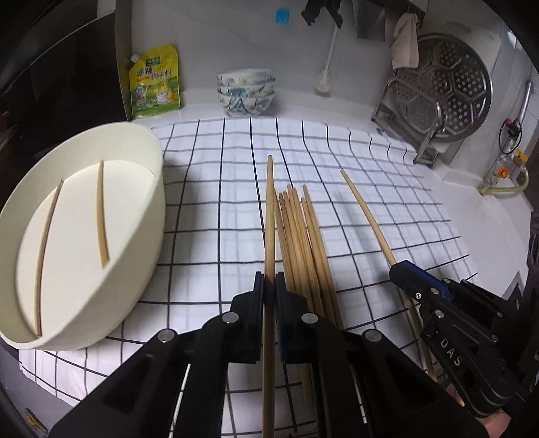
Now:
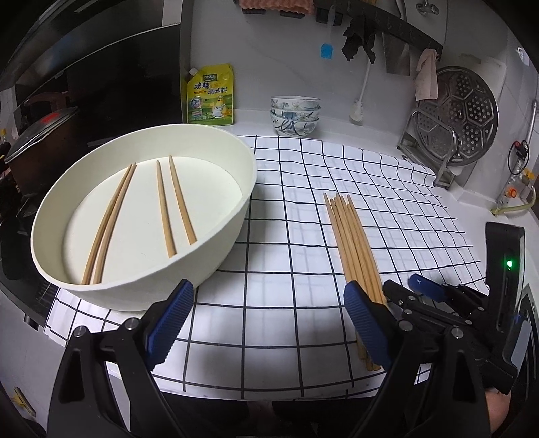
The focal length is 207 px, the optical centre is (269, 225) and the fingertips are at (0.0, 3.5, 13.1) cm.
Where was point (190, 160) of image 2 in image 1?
[120, 164]
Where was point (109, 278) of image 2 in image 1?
[46, 328]
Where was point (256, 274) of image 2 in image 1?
[179, 306]
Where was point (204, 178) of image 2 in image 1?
[127, 185]
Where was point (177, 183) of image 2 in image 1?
[101, 195]
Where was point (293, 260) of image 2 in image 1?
[223, 285]
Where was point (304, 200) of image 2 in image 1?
[245, 199]
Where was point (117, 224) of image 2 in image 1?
[46, 258]
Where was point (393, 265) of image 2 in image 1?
[358, 278]
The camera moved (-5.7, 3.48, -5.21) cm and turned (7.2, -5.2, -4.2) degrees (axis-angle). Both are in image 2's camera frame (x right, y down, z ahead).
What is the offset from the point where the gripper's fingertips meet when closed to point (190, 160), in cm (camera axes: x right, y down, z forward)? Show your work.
Match in image 1: (120, 164)
Lens distortion: too large to triangulate
Depth ≈ 30.7 cm
Right of the camera ≈ -12.7 cm
Down from the camera ≈ -10.6 cm
Offset = (right, down, depth) - fingertips = (-12.7, -10.6, 30.7) - (0.0, 3.5, 13.1) = (-12.7, -14.1, 17.6) cm
If I closed now, would that point be between the fingertips? no
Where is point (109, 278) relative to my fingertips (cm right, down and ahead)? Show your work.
Match in image 1: (46, 328)
Lens distortion: too large to triangulate
Depth ≈ 15.4 cm
Right of the camera ≈ -15.8 cm
Down from the camera ≈ 5.2 cm
Offset = (right, down, depth) - fingertips = (-15.8, 5.2, 15.4) - (0.0, 3.5, 13.1) = (-15.8, 1.7, 2.3) cm
If I closed now, would that point be between the fingertips? no
